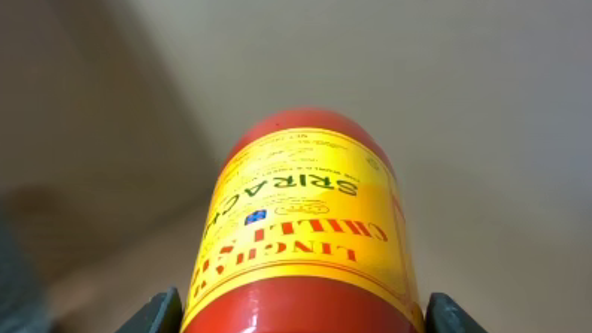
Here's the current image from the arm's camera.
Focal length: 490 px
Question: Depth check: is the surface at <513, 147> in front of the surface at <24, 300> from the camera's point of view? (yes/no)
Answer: yes

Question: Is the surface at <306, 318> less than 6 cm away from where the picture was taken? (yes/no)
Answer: no

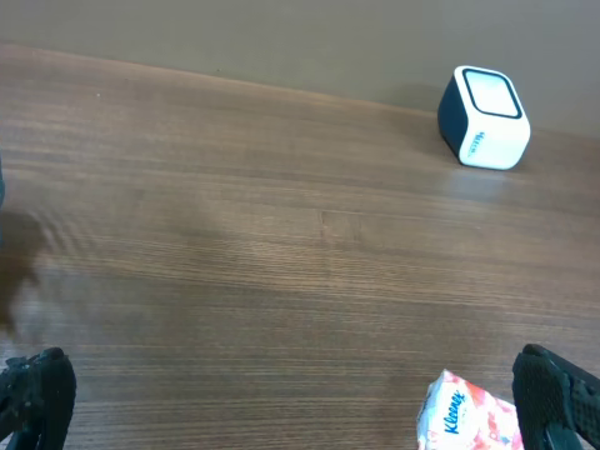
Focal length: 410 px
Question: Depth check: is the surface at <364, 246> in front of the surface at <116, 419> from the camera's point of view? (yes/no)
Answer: no

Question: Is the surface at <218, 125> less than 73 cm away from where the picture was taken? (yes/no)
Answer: yes

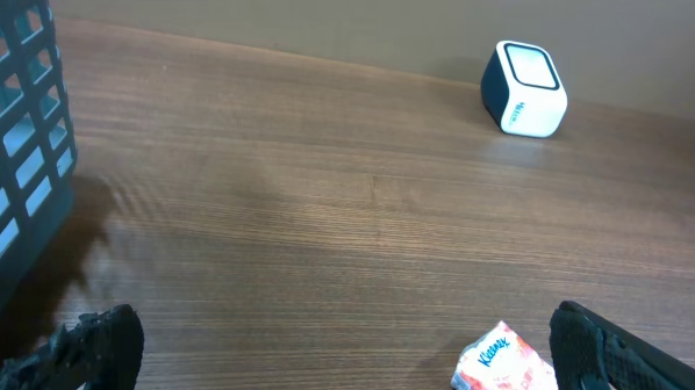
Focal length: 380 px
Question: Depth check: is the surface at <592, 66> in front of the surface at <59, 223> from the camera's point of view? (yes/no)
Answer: no

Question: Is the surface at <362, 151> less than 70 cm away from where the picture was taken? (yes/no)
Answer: yes

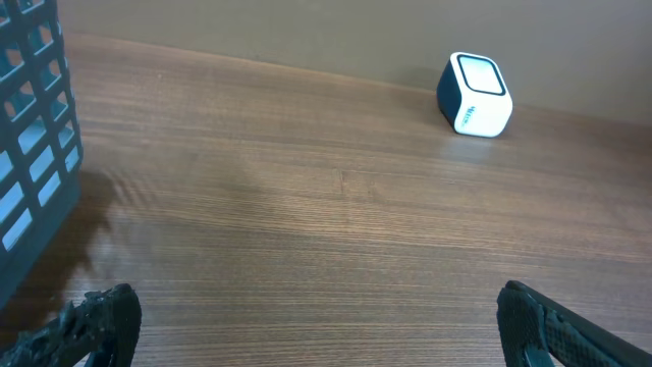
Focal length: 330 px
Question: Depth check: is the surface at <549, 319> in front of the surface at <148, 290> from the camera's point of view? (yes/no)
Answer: yes

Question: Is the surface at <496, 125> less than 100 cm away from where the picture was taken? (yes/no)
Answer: yes

